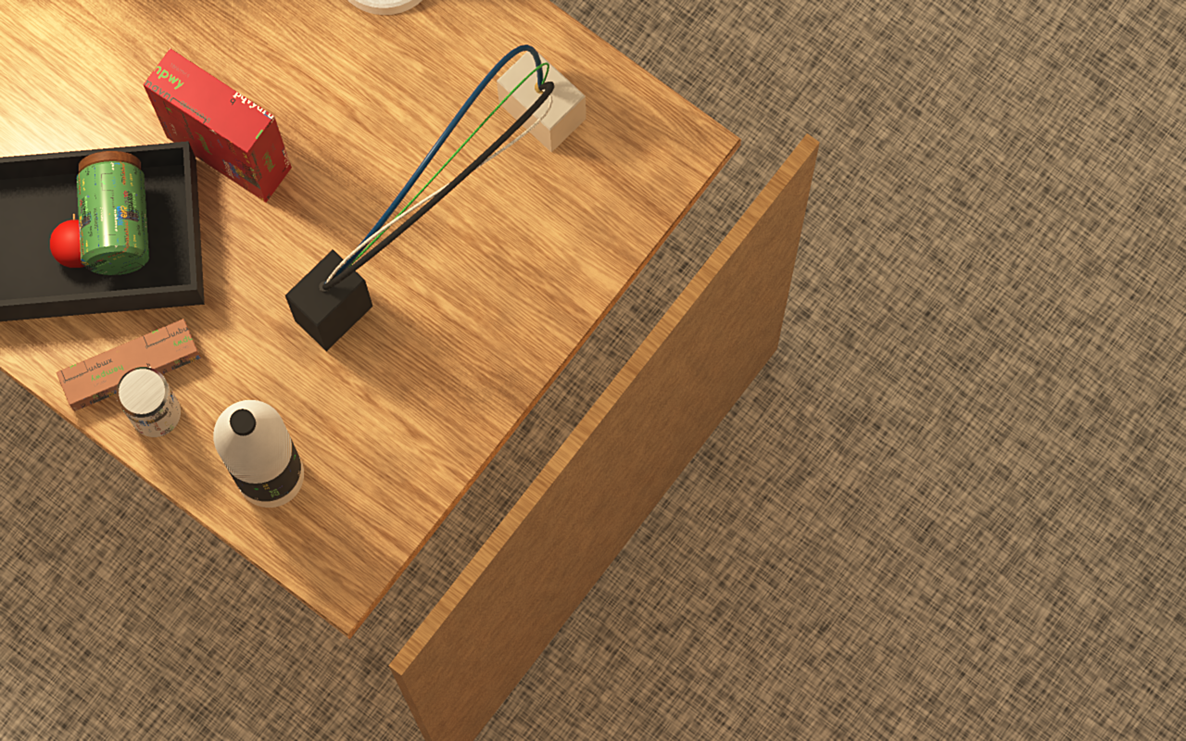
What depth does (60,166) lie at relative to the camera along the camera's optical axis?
4.10 metres

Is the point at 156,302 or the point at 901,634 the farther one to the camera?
the point at 901,634

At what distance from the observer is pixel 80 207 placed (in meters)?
4.02

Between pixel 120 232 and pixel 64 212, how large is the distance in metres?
0.17

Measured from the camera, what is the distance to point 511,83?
4062 millimetres

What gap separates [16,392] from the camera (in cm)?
500.7

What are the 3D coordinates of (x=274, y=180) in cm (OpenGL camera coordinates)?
(-41.6, 24.9, -409.9)

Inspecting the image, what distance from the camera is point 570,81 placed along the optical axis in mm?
4164

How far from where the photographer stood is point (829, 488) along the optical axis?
496.1 centimetres

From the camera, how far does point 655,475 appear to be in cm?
470.7

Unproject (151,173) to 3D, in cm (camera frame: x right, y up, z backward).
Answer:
(-58.2, 25.9, -413.5)

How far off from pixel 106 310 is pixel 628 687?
1204 mm

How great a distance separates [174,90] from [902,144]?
1.55 meters

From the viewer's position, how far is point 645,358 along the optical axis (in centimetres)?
390.4

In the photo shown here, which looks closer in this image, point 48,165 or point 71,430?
point 48,165

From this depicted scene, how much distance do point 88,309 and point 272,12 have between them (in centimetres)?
47.5
